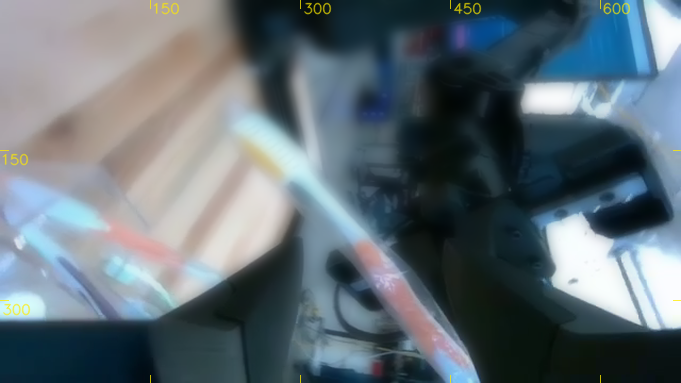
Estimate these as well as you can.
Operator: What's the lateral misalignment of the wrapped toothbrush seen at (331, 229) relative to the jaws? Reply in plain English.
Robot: Probably 0.6 inches to the left.
